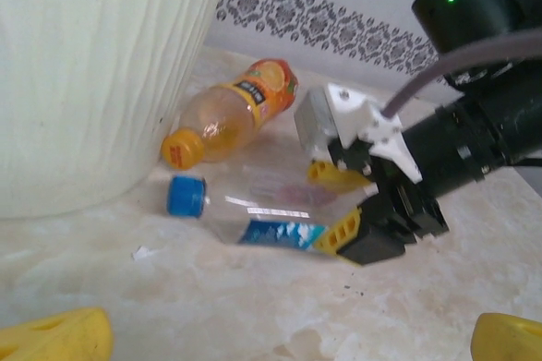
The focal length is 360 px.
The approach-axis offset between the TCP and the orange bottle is 26 cm.
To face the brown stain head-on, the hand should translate 0 cm to the right and 14 cm down.
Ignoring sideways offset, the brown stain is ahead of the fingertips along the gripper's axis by 11 cm.
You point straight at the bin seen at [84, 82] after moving 10 cm to the left and 4 cm up.
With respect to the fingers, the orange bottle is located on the left.
